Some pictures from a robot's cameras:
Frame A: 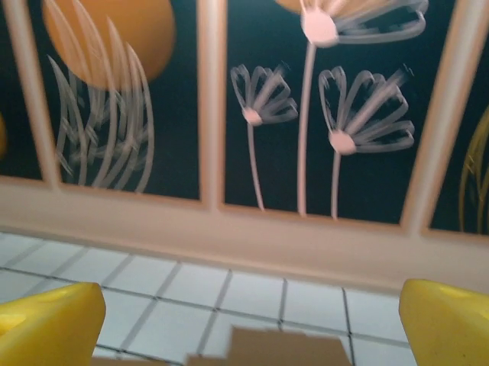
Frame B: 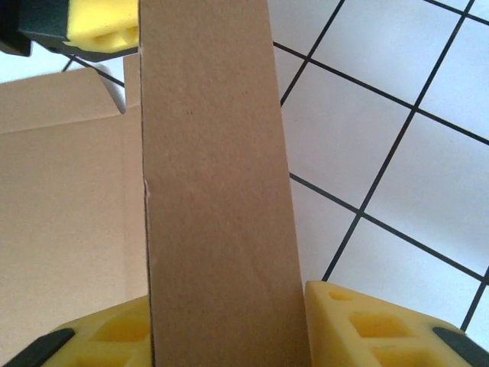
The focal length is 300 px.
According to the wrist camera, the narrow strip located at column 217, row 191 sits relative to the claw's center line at 0.036 m up.
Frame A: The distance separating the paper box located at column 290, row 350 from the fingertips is 0.367 m.
